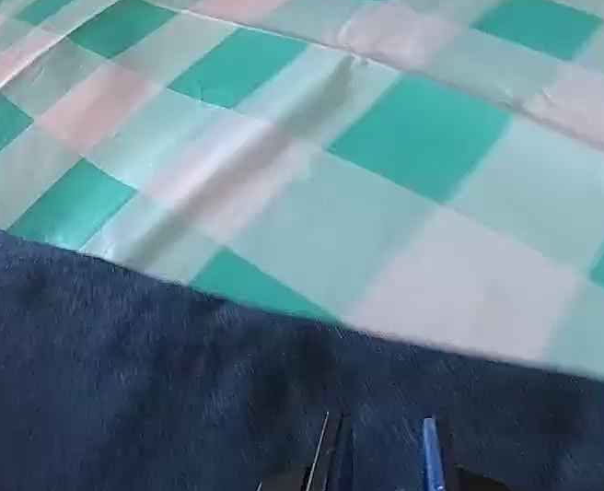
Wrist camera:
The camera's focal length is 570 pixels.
Prompt: farther from camera: point (x=296, y=84) or point (x=567, y=259)?
Response: point (x=296, y=84)

Prompt: Which of these is closer to the viewer: point (x=492, y=310) or point (x=45, y=171)?
Response: point (x=492, y=310)

Prompt: Point (x=255, y=13) or point (x=486, y=263): which one is farther away from the camera?
Response: point (x=255, y=13)

Prompt: What depth does the camera see point (x=49, y=145) at (centimeters)?
Response: 27.5 centimetres

Prompt: distance point (x=296, y=84) and point (x=486, y=263)
Use centimeters.
Response: 13.0 centimetres

